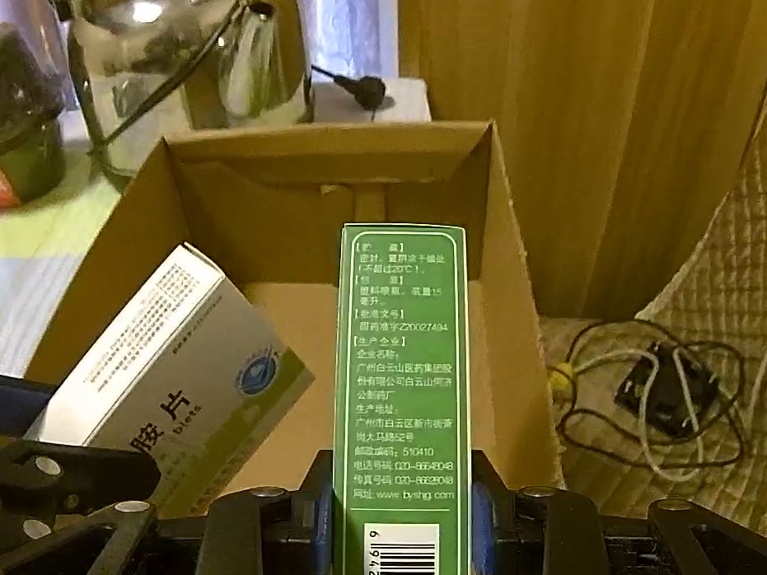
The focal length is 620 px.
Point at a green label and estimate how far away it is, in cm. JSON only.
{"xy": [404, 399], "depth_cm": 12.5}
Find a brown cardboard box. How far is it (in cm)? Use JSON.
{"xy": [262, 202], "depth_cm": 39.4}
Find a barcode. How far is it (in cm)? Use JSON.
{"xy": [399, 552], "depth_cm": 11.5}
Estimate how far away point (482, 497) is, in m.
0.112
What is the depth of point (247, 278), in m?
0.445
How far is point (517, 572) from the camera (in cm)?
9.8
